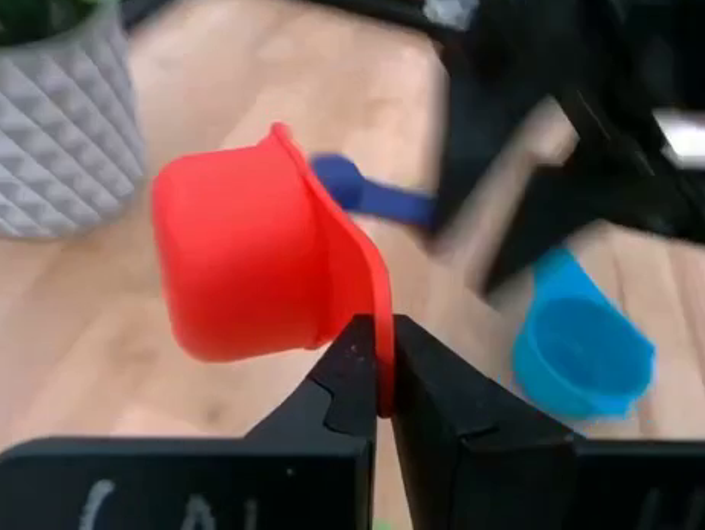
> Suppose you list the objects from nearest to farthest relative to the camera. Is the light blue cup @ (582, 352) listed earlier than the red measuring cup @ (273, 268)?
[1] no
[2] yes
1
> In a nearest-first ordering of the light blue cup @ (582, 352) and the red measuring cup @ (273, 268) by distance from the camera, would placing the red measuring cup @ (273, 268) first be correct or wrong?
[1] wrong
[2] correct
2
> Would pushing the light blue cup @ (582, 352) to the right, as seen from the camera, move it toward the red measuring cup @ (273, 268)?
[1] no
[2] yes
1
> After applying np.flipud to the image, which would appear higher, the red measuring cup @ (273, 268) or the light blue cup @ (582, 352)?
[1] the light blue cup
[2] the red measuring cup
1
> If you stuck a marker halfway between the red measuring cup @ (273, 268) and the light blue cup @ (582, 352), which side of the marker would the light blue cup @ (582, 352) be on, right or left?
[1] right
[2] left
1
